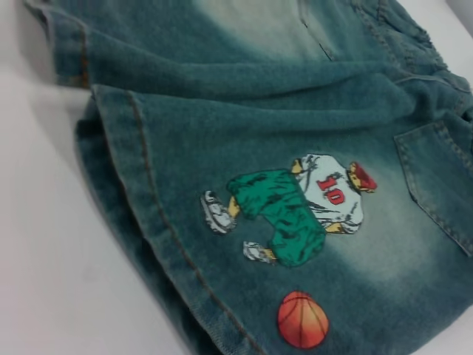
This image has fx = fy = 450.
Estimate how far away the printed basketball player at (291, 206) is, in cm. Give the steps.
Actual span ≈ 5.8 cm
Edges: (281, 170), (308, 259)
Span in the image = √((308 − 281)² + (259 − 170)²) = 93 px
Distance = focal length × actual span ÷ span in the image = 450 × 5.8 ÷ 93 = 28.1 cm
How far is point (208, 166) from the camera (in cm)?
23.8
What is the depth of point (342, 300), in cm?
24.7
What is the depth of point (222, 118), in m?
0.24
